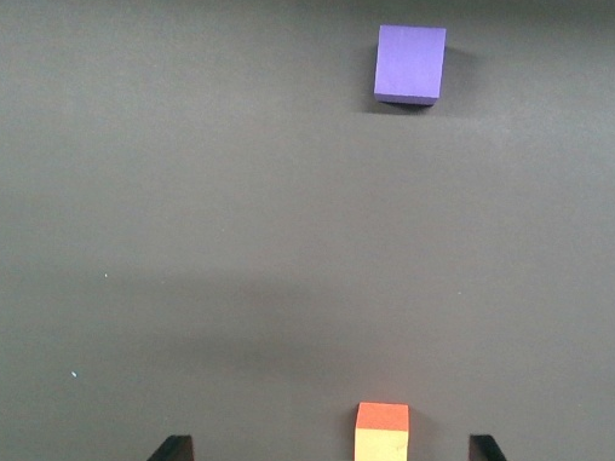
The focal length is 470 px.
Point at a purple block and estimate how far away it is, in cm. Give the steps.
Location: (411, 51)
Edges: (376, 61), (440, 67)
Apparent size = √((440 - 376)² + (67 - 61)²) = 64 px
Physical size ≈ 5.9 cm
Distance = focal length × physical size / apparent size = 470 × 5.9 / 64 = 43.3 cm
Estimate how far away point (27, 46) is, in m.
0.518
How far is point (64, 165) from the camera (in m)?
0.547
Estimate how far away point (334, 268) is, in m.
0.546
